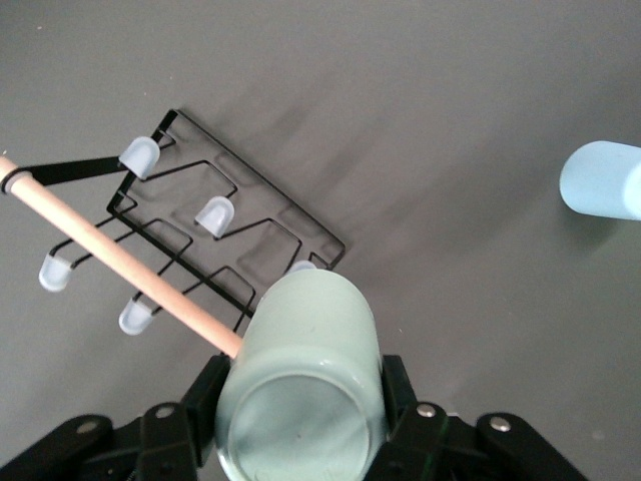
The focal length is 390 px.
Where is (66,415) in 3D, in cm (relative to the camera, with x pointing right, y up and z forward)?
(-31.9, -21.6, 47.8)

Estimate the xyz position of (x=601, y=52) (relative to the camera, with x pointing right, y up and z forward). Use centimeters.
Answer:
(27.0, 18.4, 37.3)

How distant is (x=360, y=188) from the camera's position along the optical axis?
40.6 cm

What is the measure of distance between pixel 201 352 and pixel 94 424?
0.368m

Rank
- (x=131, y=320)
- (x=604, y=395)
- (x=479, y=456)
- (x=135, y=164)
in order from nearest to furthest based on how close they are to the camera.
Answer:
(x=479, y=456) → (x=135, y=164) → (x=131, y=320) → (x=604, y=395)

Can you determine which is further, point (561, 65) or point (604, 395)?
point (604, 395)

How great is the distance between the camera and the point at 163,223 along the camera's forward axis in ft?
1.363

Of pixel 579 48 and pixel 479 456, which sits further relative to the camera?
pixel 579 48

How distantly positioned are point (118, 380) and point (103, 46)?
37.0cm

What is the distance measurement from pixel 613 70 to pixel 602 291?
233 mm

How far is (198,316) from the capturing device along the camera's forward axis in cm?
25.6

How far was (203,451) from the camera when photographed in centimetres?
12.2

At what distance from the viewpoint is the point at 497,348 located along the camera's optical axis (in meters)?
0.453

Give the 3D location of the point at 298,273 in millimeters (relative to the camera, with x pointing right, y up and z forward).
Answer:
(-13, -16, 206)

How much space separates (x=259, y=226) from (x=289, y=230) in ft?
0.106

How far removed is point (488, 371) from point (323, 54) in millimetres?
399

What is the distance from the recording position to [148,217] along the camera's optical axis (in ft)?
1.358

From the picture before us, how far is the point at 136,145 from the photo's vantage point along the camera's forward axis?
9.78 inches

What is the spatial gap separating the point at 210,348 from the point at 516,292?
35.7 centimetres

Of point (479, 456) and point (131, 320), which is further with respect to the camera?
point (131, 320)

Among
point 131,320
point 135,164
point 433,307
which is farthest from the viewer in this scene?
point 433,307

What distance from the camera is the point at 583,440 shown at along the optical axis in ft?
1.593

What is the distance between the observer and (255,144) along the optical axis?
0.395m
